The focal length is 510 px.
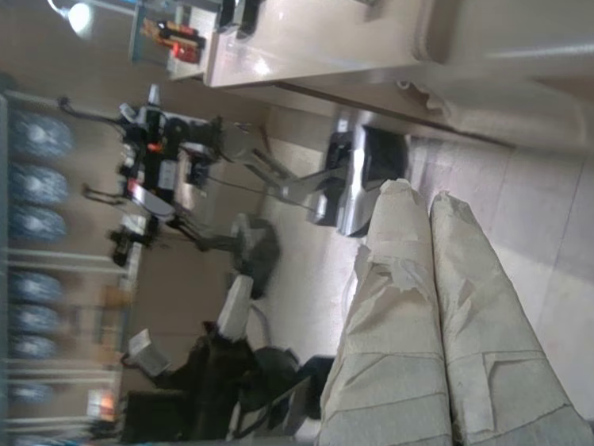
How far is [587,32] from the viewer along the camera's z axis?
14.73 inches

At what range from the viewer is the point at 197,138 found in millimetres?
1644

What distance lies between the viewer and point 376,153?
1.854m

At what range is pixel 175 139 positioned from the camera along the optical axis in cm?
158.9

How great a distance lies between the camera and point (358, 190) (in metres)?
1.877
